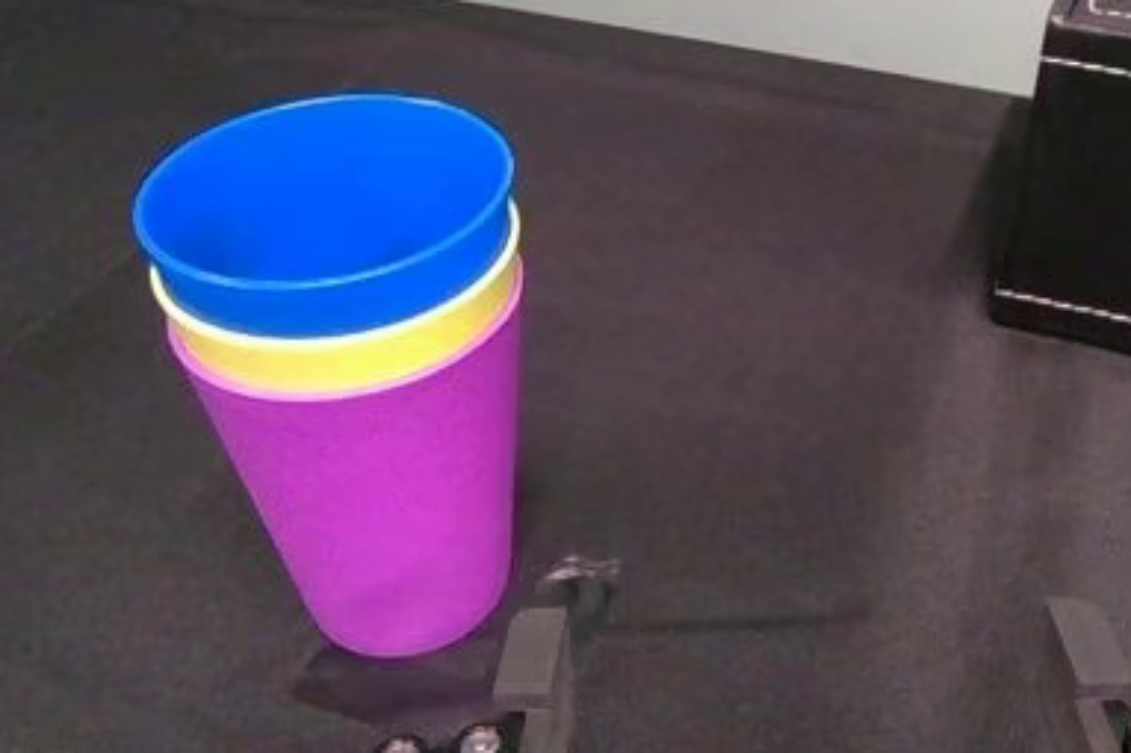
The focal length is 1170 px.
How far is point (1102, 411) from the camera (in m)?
0.312
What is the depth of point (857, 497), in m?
0.286
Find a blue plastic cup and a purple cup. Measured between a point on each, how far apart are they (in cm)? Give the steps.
Blue plastic cup: pixel (338, 214), depth ≈ 22.8 cm
Purple cup: pixel (376, 485), depth ≈ 20.5 cm
Difference across the image ≈ 5.1 cm
Depth difference = 22.8 − 20.5 = 2.3 cm
Distance = √(difference across the image² + depth difference²) = √(5.1² + 2.3²) = 5.6 cm
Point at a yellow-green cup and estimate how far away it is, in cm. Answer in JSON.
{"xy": [376, 355], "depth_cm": 18.7}
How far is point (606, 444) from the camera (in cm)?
30.0
